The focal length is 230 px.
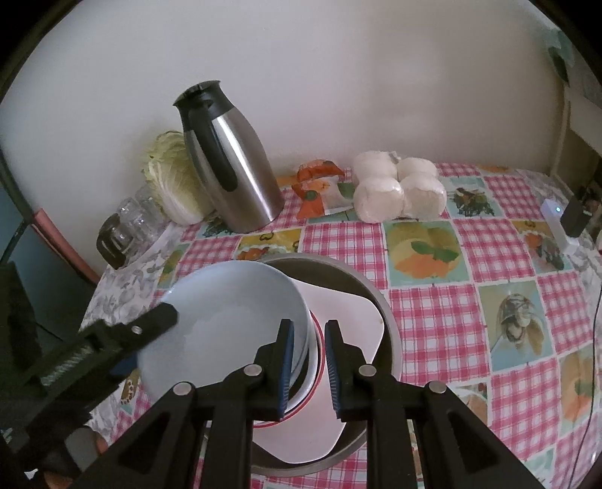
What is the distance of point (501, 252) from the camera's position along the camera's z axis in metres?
0.254

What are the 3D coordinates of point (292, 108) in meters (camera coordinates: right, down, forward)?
(-0.026, -0.326, 0.400)

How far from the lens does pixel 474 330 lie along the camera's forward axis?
21.4 centimetres

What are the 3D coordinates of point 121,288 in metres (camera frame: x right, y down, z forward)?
(-0.448, 0.056, 0.432)

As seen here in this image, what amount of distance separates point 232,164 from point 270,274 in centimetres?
25.1

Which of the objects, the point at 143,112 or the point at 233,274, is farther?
the point at 143,112

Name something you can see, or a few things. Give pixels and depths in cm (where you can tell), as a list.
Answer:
- steel thermos jug (233,169)
- basin (379,301): 20.8 cm
- cabbage (173,177): 35.8 cm
- orange packet (319,188): 36.7 cm
- plate (349,320): 21.3 cm
- white charger (556,222)

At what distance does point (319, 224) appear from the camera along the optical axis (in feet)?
1.235

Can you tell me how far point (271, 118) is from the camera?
1.386ft

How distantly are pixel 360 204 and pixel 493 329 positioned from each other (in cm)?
25.4

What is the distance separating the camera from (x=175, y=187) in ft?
1.224

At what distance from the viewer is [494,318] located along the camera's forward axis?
0.211m

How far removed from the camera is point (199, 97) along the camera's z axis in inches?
9.41

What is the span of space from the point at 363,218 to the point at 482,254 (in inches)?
7.58

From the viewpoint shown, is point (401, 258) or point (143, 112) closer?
point (401, 258)

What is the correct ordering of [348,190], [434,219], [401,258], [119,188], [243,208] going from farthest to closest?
[119,188] → [348,190] → [243,208] → [434,219] → [401,258]

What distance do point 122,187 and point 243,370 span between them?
849 mm

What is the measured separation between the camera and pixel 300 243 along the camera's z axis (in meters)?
0.361
